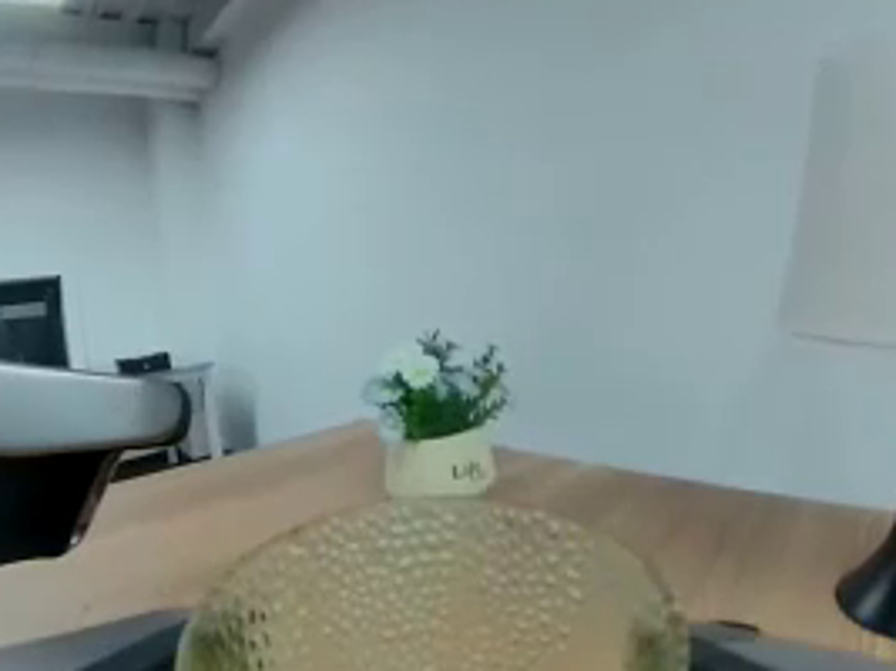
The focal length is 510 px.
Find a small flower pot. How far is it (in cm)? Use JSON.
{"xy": [451, 464], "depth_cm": 52.4}
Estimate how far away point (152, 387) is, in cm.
18.0
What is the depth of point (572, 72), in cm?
106.5
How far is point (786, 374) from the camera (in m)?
0.862
